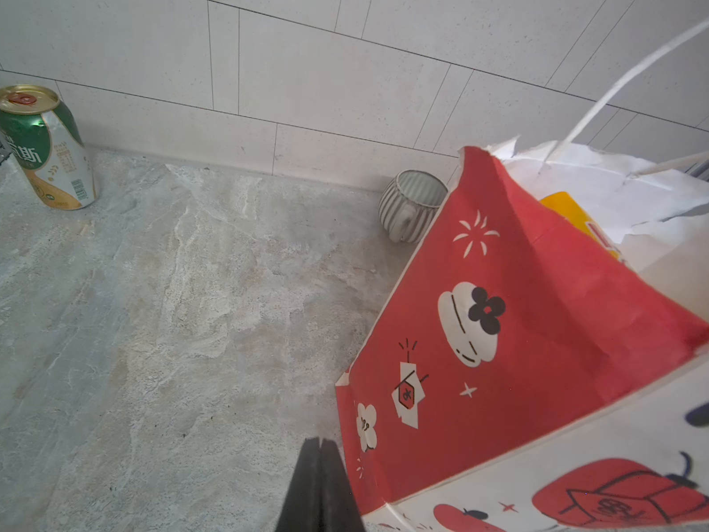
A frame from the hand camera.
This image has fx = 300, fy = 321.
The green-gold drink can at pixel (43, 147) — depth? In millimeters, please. about 276mm
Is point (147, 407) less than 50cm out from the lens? yes
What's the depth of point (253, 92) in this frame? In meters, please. about 0.440m
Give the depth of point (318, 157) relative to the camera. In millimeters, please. about 532mm
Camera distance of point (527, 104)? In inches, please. about 21.1in
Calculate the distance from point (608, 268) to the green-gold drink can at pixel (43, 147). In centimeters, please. about 45.6cm
